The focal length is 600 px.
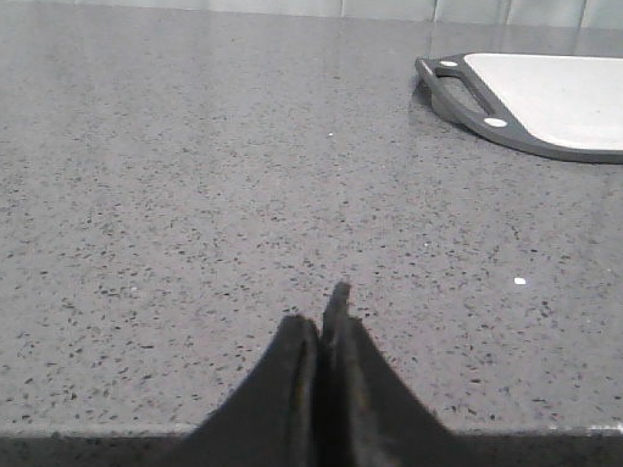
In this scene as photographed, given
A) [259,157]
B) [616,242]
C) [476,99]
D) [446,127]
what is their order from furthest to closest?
[476,99] > [446,127] > [259,157] > [616,242]

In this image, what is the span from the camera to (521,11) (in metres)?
0.736

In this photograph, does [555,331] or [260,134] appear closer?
[555,331]

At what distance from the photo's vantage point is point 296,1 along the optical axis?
72.1 cm

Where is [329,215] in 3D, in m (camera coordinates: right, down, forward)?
(0.009, -0.009, 0.297)

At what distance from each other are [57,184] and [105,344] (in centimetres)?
13.5

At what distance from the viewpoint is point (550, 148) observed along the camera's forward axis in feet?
1.208

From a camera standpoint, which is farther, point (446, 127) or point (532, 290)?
point (446, 127)

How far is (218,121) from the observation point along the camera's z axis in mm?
404

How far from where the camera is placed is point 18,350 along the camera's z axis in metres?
0.207

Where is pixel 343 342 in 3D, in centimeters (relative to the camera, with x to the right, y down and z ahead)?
(0.6, 1.9, 10.5)

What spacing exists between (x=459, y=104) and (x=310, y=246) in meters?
0.205

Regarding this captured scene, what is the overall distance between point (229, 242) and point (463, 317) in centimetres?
10.8

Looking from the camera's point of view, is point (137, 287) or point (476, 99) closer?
point (137, 287)

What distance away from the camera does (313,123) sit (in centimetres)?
40.7

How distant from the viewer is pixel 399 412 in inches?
3.17

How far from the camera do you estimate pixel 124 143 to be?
364 mm

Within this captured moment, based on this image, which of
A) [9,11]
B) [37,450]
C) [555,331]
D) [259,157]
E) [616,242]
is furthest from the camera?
[9,11]

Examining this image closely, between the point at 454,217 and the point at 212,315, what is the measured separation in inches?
5.38

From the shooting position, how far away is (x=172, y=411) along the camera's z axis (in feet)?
0.609

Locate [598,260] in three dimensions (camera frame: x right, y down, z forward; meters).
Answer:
(0.130, 0.012, 0.270)

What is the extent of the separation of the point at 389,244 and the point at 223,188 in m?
0.097

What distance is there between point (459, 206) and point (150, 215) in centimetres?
15.6
